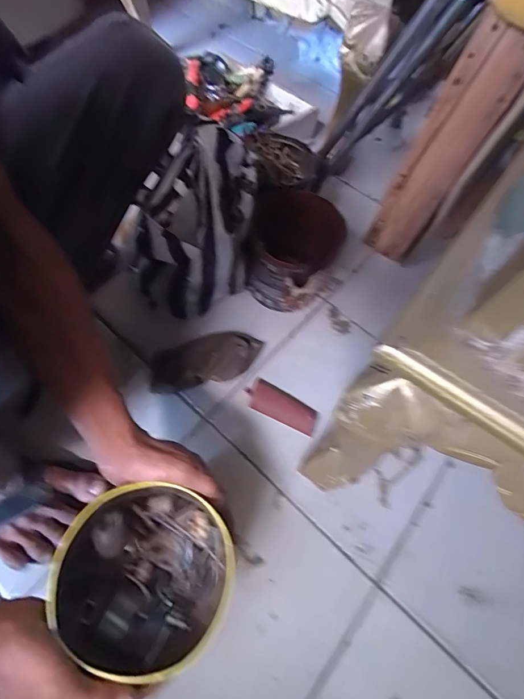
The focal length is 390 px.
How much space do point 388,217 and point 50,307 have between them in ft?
1.895

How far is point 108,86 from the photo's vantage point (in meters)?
0.367

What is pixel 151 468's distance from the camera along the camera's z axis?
381 millimetres

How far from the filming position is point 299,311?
68.2cm

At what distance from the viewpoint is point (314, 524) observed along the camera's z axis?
21.07 inches

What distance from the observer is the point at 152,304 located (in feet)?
2.072

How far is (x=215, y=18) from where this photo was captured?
1.140 metres

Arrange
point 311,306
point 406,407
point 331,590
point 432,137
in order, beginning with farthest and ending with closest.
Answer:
1. point 311,306
2. point 432,137
3. point 331,590
4. point 406,407

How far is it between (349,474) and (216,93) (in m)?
0.751

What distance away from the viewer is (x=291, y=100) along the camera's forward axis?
847 millimetres

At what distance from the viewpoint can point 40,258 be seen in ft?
1.114

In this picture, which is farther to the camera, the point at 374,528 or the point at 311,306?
the point at 311,306

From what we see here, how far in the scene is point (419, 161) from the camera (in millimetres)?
590

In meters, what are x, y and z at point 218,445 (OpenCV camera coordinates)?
(-0.063, 0.134, 0.569)

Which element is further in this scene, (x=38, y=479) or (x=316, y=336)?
(x=316, y=336)

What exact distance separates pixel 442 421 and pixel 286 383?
0.353 m

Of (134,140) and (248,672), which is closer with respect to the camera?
(134,140)

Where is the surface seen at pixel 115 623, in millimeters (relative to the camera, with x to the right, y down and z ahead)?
(-137, 252, 384)

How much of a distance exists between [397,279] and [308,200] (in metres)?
0.253

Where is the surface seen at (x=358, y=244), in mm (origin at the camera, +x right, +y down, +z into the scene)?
(191, -210, 766)

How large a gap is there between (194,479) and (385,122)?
99.6cm

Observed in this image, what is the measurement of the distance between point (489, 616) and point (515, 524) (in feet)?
0.387

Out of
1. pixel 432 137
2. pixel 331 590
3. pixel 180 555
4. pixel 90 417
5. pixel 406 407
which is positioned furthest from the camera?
pixel 432 137
